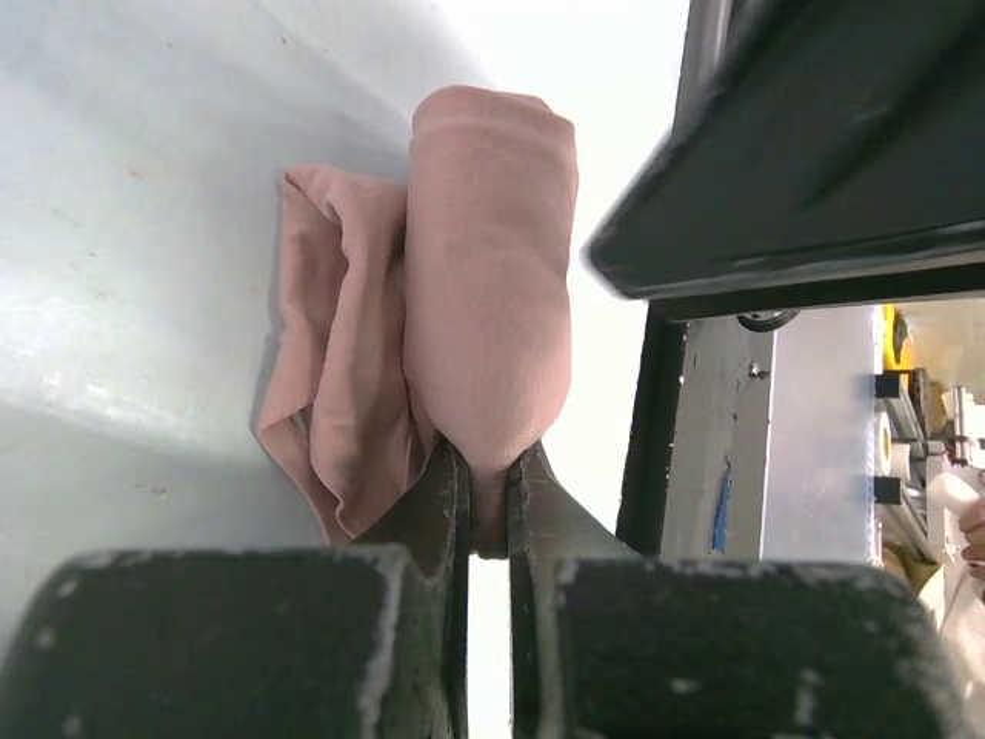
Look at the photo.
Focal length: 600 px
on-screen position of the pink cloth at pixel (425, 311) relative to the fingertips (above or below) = above
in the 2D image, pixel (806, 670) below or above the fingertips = below
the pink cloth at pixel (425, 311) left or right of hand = left
